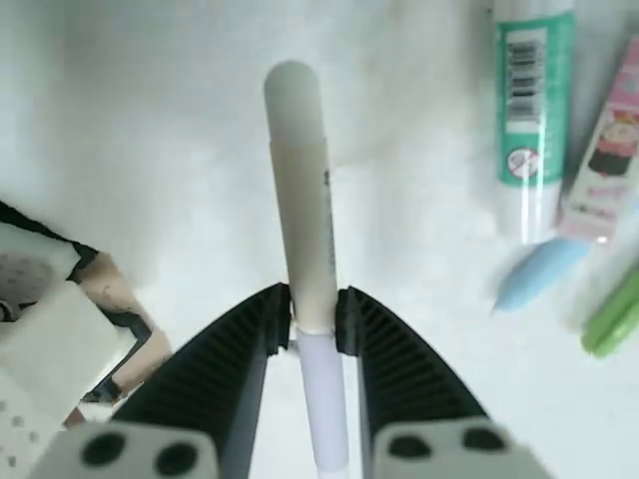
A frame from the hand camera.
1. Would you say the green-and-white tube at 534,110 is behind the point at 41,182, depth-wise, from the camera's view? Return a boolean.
false
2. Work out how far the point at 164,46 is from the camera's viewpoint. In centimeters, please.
15.6 cm
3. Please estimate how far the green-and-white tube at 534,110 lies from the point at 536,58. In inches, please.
0.5 in
